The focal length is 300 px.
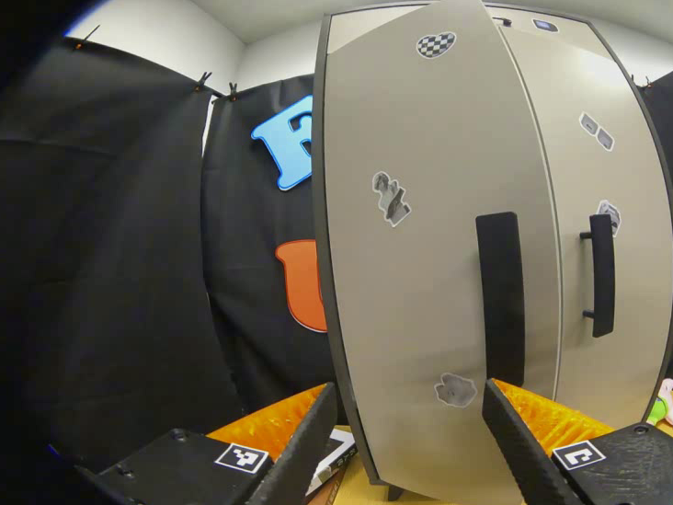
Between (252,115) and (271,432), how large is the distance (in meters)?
1.085

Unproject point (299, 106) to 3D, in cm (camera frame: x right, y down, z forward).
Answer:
(-16.2, -56.5, 90.3)

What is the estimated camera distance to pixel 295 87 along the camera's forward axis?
2.975ft

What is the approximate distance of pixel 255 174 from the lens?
0.913 meters

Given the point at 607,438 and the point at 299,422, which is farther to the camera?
the point at 299,422

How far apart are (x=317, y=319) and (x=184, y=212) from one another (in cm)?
54.0

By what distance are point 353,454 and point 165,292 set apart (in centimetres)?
68.2

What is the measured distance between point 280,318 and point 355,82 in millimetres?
733

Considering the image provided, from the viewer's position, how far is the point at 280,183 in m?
0.917

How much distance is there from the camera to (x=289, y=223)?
894 mm

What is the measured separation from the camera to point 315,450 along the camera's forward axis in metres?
0.102

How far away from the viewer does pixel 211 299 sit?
84.9cm

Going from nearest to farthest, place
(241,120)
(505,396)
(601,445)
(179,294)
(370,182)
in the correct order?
(601,445)
(505,396)
(370,182)
(179,294)
(241,120)

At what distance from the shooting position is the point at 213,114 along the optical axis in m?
0.919

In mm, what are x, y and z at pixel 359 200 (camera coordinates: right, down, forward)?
(23, -61, 302)

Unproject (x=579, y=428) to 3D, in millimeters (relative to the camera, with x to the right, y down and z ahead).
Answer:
(85, 78, 62)

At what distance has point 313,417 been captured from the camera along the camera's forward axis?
0.110 meters

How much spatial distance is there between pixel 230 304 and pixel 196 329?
0.142m

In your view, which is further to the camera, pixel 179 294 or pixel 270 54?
pixel 270 54

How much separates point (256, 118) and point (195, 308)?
729 millimetres

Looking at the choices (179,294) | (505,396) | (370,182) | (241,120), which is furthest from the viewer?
(241,120)

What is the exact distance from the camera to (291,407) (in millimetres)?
119

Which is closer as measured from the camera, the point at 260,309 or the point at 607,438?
the point at 607,438
